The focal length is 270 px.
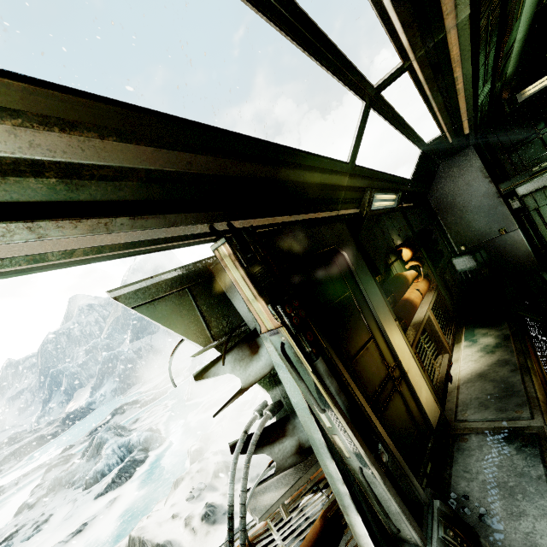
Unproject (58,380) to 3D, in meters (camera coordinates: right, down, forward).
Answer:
(-35.91, 17.92, 45.69)

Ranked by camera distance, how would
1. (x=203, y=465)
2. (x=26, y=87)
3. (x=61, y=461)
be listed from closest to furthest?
(x=26, y=87), (x=203, y=465), (x=61, y=461)

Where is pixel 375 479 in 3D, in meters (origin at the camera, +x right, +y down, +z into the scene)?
(0.64, 1.29, 1.71)

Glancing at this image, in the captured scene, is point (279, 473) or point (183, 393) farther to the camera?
point (183, 393)

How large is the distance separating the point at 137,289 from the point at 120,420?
20978mm

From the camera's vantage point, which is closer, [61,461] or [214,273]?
[214,273]

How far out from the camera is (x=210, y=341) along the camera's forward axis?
7.22 ft

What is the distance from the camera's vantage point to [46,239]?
1.04 metres

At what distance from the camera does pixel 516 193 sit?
298 inches

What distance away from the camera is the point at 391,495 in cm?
169

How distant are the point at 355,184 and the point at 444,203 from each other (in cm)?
681

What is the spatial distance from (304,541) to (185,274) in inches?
98.7

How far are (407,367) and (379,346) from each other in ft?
1.55

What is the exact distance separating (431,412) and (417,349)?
986mm

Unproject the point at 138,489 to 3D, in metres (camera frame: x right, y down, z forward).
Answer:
(-4.00, 6.42, 8.13)

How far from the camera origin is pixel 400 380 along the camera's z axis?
276cm

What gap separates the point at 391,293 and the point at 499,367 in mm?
1772

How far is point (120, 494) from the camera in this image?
7973mm

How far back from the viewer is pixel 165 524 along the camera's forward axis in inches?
148

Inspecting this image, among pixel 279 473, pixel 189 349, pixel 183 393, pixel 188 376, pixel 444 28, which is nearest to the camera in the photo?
pixel 279 473

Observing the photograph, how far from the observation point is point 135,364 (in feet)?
130

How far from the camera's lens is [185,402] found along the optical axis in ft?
49.5
